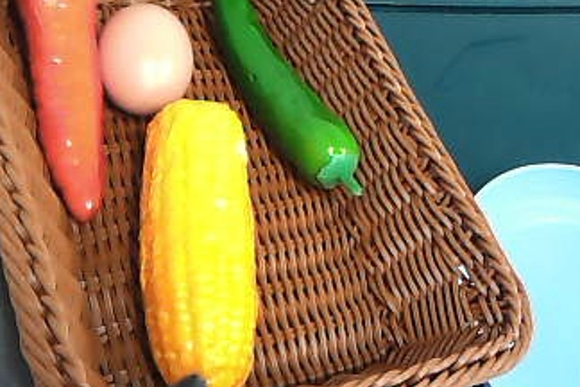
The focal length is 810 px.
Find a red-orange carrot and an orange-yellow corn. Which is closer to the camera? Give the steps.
Red-orange carrot: at (61, 56), depth ≈ 35.0 cm
Orange-yellow corn: at (199, 248), depth ≈ 31.2 cm
Comparison: 31.2 < 35.0
Closer to the camera: orange-yellow corn
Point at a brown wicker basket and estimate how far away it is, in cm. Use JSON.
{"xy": [405, 287], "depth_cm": 38.2}
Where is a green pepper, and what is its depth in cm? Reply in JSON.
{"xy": [276, 88], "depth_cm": 40.4}
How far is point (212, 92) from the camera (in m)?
0.420
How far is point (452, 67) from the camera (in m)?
0.530
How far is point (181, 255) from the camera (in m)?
0.310
